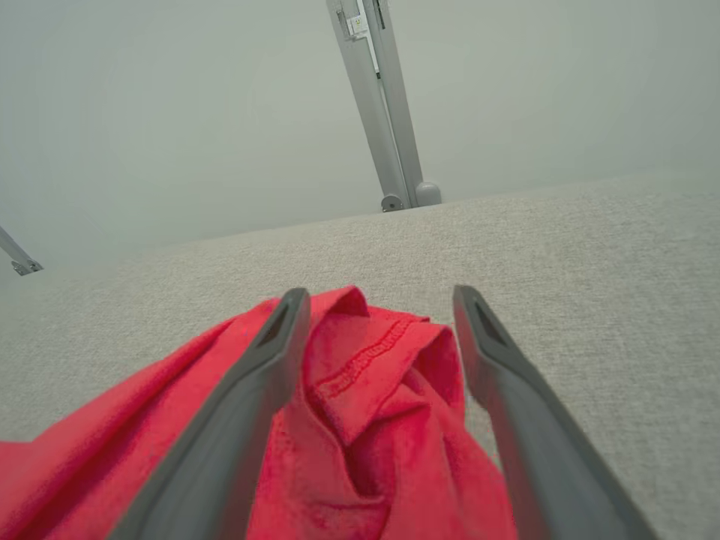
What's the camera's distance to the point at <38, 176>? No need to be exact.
77 cm
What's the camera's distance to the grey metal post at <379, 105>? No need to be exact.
53 cm
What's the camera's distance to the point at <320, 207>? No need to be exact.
66 cm
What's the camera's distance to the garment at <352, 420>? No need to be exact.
10 cm
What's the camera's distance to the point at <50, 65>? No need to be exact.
60 cm
